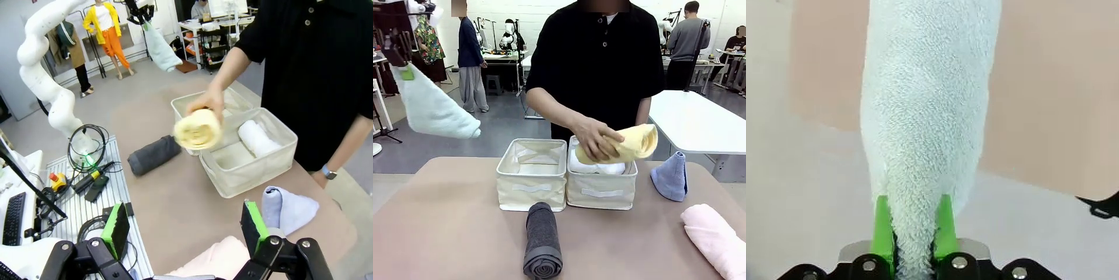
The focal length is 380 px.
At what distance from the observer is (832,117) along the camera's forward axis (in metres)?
0.633

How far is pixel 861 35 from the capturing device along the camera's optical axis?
562 mm

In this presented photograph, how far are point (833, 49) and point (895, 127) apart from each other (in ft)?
1.547

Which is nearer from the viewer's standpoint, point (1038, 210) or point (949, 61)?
point (949, 61)

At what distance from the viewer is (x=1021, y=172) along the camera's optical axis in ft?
2.026

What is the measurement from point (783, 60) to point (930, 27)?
1555mm

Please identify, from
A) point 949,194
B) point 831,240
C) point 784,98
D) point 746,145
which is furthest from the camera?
point 831,240

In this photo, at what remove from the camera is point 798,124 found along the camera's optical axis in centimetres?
167.6

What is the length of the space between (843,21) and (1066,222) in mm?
1449

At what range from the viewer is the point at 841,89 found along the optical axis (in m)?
0.607

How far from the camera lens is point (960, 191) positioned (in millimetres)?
160

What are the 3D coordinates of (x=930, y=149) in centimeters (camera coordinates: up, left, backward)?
(-0.4, 0.1, -14.9)

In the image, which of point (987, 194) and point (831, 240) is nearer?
point (987, 194)

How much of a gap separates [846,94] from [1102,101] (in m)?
0.405

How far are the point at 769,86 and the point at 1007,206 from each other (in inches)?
47.17

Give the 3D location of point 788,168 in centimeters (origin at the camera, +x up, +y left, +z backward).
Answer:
(-14.4, 70.5, -180.1)

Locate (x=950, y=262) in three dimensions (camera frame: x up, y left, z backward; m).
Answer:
(-0.037, -0.006, -0.113)

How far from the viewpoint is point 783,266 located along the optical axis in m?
2.171

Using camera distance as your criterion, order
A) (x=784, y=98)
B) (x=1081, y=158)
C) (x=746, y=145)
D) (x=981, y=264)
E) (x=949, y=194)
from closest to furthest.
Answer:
(x=981, y=264) → (x=949, y=194) → (x=1081, y=158) → (x=784, y=98) → (x=746, y=145)

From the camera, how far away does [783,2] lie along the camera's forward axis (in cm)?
143.9

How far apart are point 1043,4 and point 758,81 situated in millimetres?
1475

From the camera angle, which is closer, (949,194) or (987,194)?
(949,194)

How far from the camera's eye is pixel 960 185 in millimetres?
159
